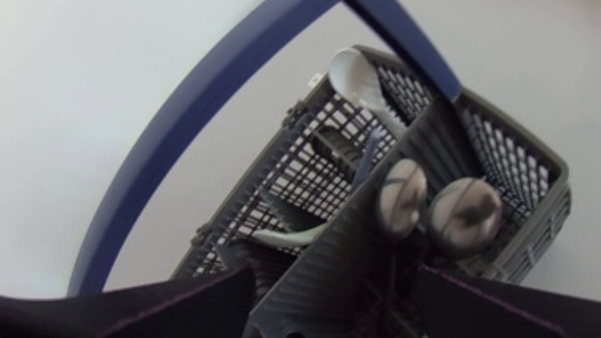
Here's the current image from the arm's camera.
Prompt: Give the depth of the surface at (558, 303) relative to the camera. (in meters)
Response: 0.05 meters

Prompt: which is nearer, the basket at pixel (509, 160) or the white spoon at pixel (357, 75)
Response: the basket

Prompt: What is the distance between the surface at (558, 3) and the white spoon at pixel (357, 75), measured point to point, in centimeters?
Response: 23 centimeters

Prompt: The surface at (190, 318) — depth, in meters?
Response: 0.07 meters

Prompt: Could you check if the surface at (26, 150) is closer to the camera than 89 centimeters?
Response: yes

